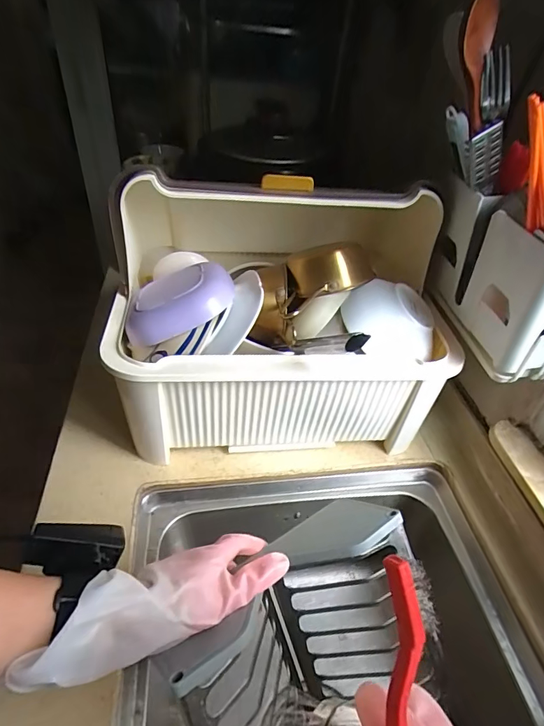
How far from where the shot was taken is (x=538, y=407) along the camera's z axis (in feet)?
1.70

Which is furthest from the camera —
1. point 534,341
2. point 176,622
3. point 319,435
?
point 319,435

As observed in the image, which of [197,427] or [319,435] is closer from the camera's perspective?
[197,427]

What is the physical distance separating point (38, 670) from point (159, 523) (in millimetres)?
290

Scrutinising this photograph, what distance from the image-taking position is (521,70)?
43.1 centimetres

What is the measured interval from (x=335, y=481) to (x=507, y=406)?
25.3cm

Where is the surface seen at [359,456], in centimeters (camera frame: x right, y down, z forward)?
(12.5, 13.3, 59.3)

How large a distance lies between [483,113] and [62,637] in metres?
0.55

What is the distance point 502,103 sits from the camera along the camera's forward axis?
1.293 ft

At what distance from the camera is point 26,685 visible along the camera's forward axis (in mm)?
266

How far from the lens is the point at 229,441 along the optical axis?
55.7 cm

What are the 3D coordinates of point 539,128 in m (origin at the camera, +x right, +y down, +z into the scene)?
(0.202, -0.177, 0.314)

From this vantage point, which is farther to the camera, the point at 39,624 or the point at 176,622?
the point at 176,622

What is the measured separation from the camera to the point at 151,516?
21.62 inches

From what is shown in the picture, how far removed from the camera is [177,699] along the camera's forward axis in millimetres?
289

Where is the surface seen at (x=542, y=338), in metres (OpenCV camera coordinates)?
(0.277, -0.025, 0.425)

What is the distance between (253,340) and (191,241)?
200mm

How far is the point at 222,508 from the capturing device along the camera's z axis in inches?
22.27

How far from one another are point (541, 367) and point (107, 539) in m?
0.47

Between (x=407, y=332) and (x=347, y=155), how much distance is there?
68.4cm

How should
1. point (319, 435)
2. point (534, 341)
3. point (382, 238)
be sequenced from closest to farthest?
point (534, 341), point (319, 435), point (382, 238)

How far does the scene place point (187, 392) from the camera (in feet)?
1.50
